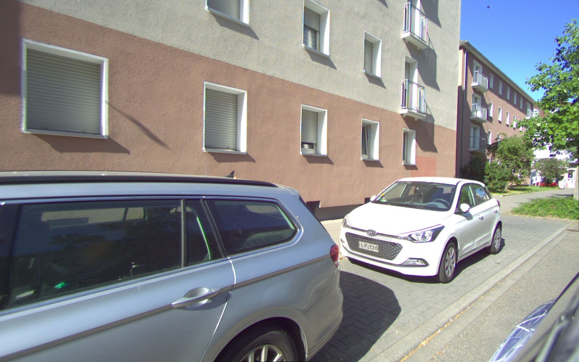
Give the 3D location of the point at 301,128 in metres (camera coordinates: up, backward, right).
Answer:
(1.30, -8.18, 0.44)

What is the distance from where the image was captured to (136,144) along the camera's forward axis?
17.9 ft

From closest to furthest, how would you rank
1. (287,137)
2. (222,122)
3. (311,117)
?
(222,122)
(287,137)
(311,117)

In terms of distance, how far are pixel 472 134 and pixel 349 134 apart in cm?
2277

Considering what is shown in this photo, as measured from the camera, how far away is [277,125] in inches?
301

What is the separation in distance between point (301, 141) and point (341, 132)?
1277 mm

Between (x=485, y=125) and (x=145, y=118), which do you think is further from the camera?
(x=485, y=125)

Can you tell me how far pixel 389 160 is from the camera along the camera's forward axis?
36.6ft

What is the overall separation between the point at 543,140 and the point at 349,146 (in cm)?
1025

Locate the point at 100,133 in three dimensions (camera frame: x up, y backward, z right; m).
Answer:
(0.76, -5.32, -3.28)

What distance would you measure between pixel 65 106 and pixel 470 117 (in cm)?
2938

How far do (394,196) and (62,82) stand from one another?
19.7 feet

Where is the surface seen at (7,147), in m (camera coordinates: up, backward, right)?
(0.41, -4.32, -4.01)

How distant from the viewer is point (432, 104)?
13394mm

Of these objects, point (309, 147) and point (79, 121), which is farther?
point (309, 147)

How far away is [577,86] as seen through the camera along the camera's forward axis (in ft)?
39.4

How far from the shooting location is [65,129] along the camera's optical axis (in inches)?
197

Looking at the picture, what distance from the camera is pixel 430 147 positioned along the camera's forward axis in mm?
13365

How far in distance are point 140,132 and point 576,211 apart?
1542 cm

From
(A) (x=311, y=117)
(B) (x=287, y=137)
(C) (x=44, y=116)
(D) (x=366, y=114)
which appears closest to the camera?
(C) (x=44, y=116)

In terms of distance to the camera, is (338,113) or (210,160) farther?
(338,113)

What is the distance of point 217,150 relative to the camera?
6.47 metres

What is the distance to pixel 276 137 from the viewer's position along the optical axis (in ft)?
24.9
